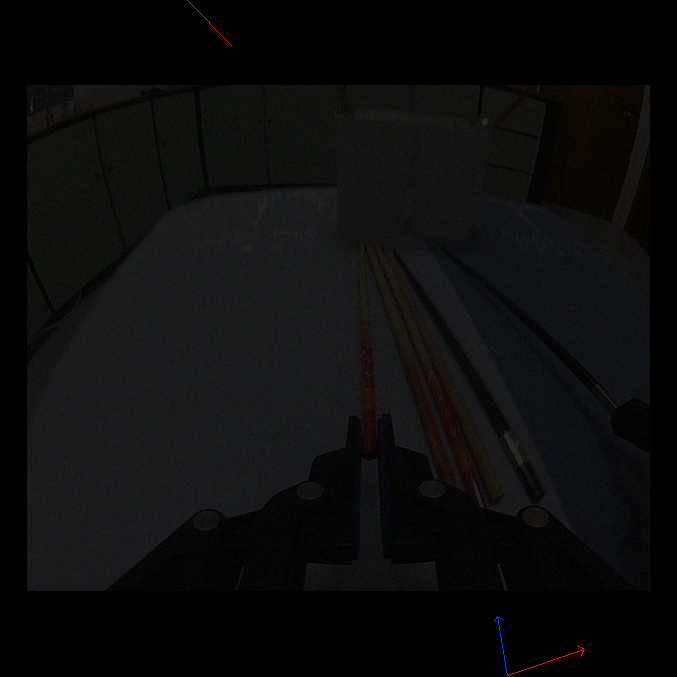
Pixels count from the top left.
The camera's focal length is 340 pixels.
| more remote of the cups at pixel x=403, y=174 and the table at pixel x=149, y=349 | the cups |
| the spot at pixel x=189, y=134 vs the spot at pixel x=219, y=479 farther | the spot at pixel x=189, y=134 |
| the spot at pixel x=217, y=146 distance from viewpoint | 1.790 m |
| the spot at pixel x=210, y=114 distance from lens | 1.634 m |
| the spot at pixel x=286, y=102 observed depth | 1.545 m |
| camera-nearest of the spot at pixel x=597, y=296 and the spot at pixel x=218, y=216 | the spot at pixel x=597, y=296 |
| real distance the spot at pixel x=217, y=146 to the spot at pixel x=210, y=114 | 0.232 m |
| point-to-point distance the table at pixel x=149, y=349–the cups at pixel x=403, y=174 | 0.258 m |
